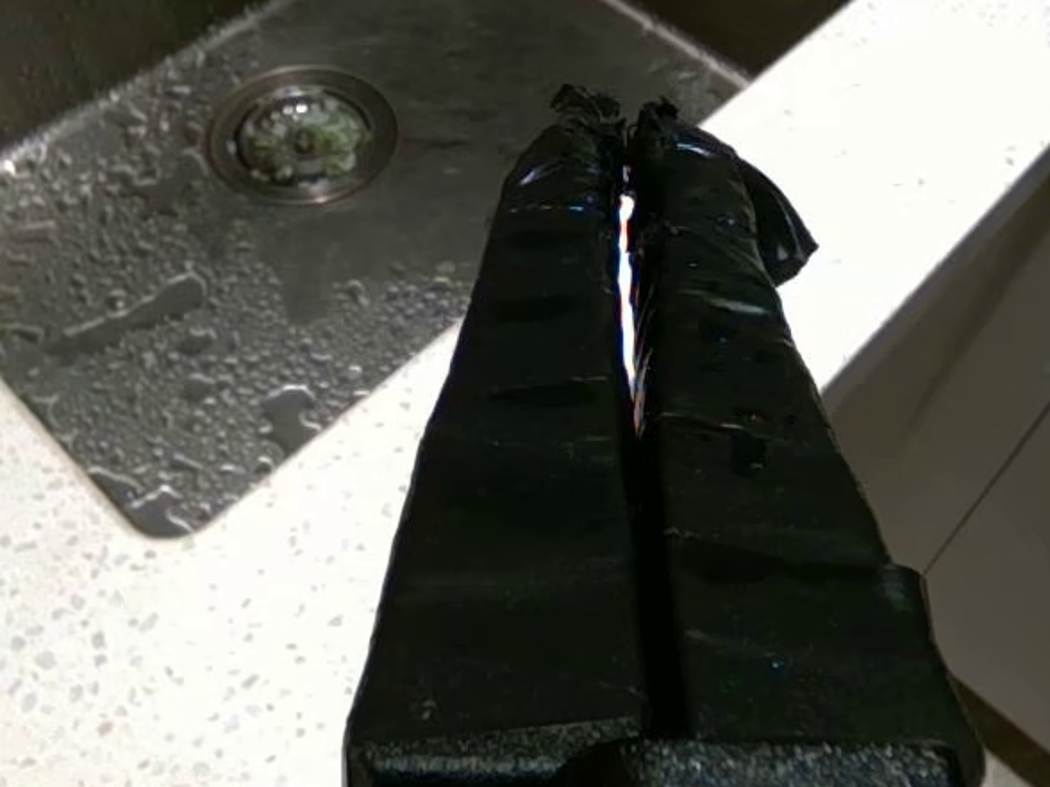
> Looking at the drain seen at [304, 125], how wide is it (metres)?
about 0.115 metres
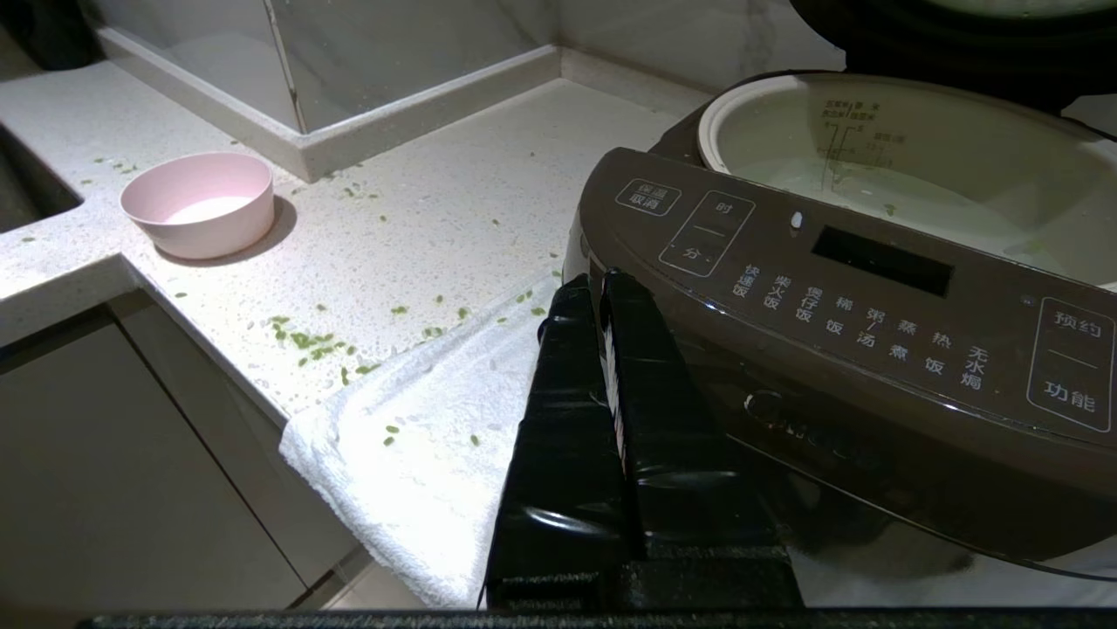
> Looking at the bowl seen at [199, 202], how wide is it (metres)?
about 0.118 metres
